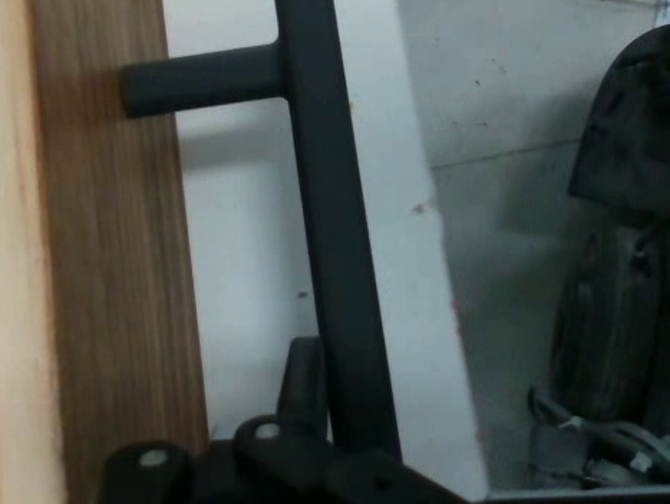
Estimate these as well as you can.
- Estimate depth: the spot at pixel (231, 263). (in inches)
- Around 10.8 inches.
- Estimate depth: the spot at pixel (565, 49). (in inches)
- Around 28.3 inches.
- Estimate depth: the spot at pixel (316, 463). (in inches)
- Around 4.9 inches.
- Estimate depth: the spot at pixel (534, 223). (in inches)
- Around 27.5 inches.
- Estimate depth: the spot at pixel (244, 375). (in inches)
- Around 10.4 inches.
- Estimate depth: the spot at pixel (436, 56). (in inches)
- Around 28.7 inches.
